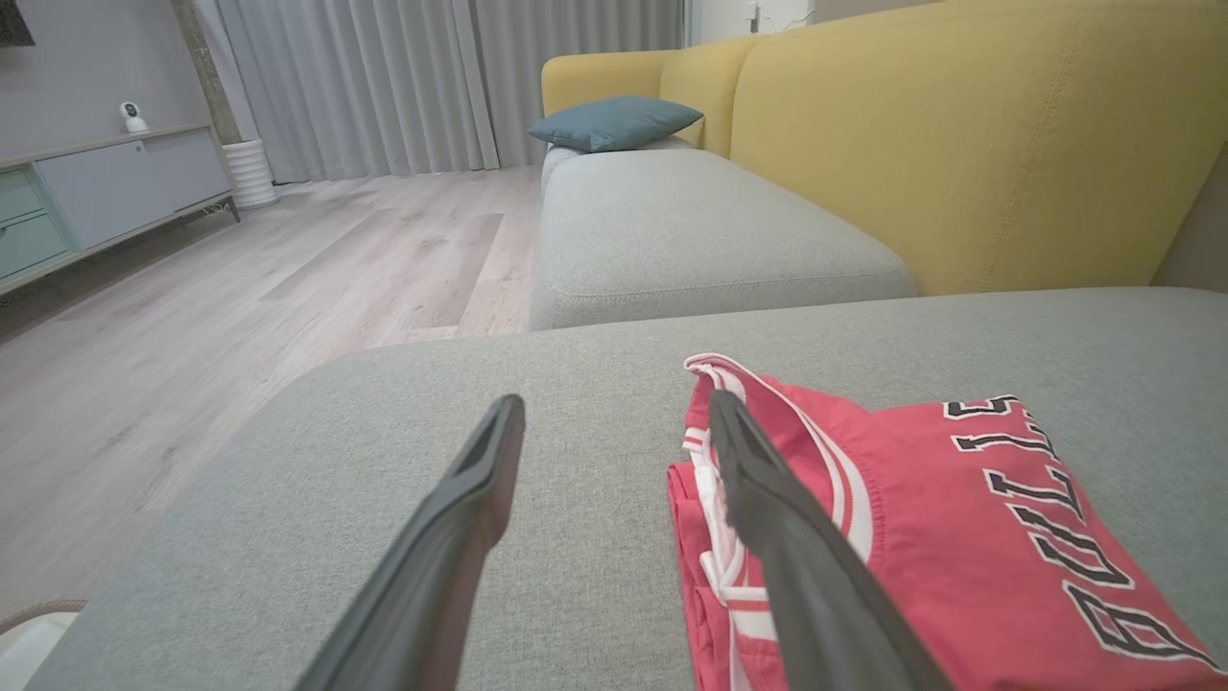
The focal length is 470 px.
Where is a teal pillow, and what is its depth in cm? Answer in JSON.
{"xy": [615, 122], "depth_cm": 159.0}
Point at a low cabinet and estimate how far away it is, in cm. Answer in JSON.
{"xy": [95, 192], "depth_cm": 166.9}
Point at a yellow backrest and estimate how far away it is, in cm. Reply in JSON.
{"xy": [959, 145], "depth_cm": 61.8}
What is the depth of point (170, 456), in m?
0.884
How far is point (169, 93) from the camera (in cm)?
240.3
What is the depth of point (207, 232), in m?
2.353
